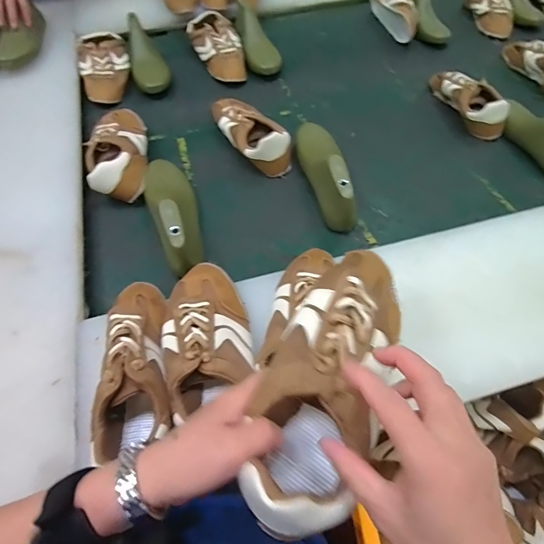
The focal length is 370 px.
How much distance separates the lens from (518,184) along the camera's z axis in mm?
708

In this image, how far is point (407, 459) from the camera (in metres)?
0.200

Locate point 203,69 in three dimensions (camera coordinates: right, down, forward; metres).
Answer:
(-0.173, -0.512, 0.928)

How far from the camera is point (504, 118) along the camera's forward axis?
2.412 feet

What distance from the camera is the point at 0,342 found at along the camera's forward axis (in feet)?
1.614

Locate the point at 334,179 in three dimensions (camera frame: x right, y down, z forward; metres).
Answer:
(0.103, -0.151, 0.601)

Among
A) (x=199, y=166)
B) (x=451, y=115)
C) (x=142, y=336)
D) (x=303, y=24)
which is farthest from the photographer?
(x=303, y=24)

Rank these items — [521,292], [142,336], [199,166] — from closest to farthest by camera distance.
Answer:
[142,336], [521,292], [199,166]

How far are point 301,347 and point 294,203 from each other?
0.460 meters

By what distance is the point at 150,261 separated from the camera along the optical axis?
0.609m

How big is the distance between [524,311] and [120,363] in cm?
50.7

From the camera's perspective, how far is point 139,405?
17.86 inches

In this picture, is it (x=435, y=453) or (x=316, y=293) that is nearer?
(x=435, y=453)

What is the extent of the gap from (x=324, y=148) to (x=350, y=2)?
733 millimetres

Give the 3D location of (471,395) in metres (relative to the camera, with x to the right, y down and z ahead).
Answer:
(0.256, 0.158, 0.470)

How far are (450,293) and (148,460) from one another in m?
0.460

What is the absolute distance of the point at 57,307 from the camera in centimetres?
53.2

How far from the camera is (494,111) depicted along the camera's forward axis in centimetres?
72.1

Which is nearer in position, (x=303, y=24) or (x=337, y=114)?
(x=337, y=114)

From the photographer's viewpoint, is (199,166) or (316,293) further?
(199,166)

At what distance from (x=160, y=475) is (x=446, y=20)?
1.276 metres

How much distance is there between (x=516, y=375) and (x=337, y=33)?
0.961 m

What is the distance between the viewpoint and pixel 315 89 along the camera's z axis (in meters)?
0.871
